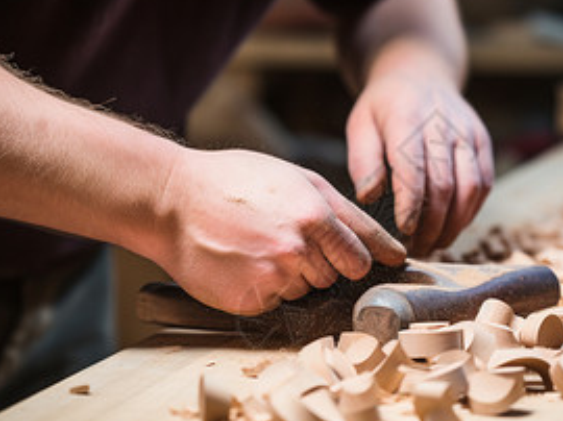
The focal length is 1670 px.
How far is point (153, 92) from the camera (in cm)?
135.3
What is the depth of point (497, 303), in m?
1.046
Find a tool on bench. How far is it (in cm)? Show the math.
Position in the image: (368, 303)
Edge pixels: (142, 319), (559, 286)
Span in the image = √((559 - 142)² + (319 - 286)²) = 418 px
Real span ≈ 26.1 cm
Distance = focal length × real span / span in the image = 1670 × 26.1 / 418 = 104.3 cm
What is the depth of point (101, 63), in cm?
128.5
